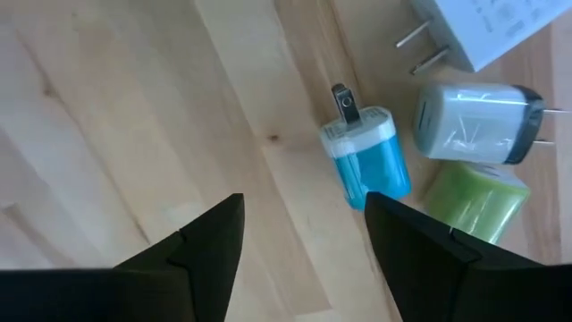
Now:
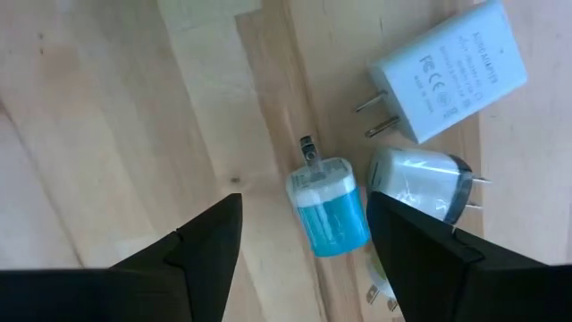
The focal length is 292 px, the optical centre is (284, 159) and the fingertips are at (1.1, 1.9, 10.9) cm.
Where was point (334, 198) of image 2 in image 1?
[370, 147]
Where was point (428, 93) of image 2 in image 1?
[485, 8]
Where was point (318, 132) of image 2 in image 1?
[357, 78]
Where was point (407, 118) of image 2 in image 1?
[460, 43]
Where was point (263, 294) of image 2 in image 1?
[313, 253]
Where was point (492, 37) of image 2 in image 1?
out of view
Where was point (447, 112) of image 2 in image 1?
[510, 28]
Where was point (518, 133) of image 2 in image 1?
out of view
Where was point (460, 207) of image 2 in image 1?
[527, 144]
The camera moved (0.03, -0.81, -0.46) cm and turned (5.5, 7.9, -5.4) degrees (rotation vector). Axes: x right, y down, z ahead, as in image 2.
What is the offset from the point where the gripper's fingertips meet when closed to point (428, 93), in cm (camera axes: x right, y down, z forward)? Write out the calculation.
Match in image 1: (485, 8)
Lens distortion: small
Without the rotation = (485, 8) rotated by (-5.5, -7.9, 5.4) degrees = (434, 67)
Shift in y = 67 - 93 = -26 px
Pixels from centre = 67 - 159 = -92 px
Depth = (focal length * move down - pixels from centre * move ahead) / shift = (292 * (-0.81) - (-92) * (-0.46)) / (-26) = (-236.52 - 42.32) / (-26) = -278.84 / (-26) = 10.7 cm
Right of the camera = (x - centre x) * depth / focal length = (428 - 284) * 10.7 / 292 = 5.3 cm
Down from the camera = (y - centre y) * depth / focal length = (93 - 159) * 10.7 / 292 = -2.4 cm
From the fingertips = (right, down, depth) - fingertips = (5.3, -2.4, 10.7) - (1.1, 1.9, 10.9) = (4.2, -4.3, -0.2) cm
If I closed now, would that point be between the fingertips? no
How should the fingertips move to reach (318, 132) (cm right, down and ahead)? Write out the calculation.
Match in image 1: (357, 78)
Lens distortion: small
Without the rotation = (357, 78) rotated by (-5.5, -7.9, 5.4) degrees = (320, 114)
Shift in y = 114 - 132 = -18 px
Pixels from centre = 114 - 159 = -45 px
Depth = (focal length * move down - pixels from centre * move ahead) / shift = (292 * (-0.81) - (-45) * (-0.46)) / (-18) = (-236.52 - 20.7) / (-18) = -257.22 / (-18) = 14.3 cm
Right of the camera = (x - centre x) * depth / focal length = (318 - 284) * 14.3 / 292 = 1.7 cm
Down from the camera = (y - centre y) * depth / focal length = (132 - 159) * 14.3 / 292 = -1.3 cm
From the fingertips = (right, down, depth) - fingertips = (1.7, -1.3, 14.3) - (1.1, 1.9, 10.9) = (0.6, -3.2, 3.4) cm
If I closed now, would that point be between the fingertips? no
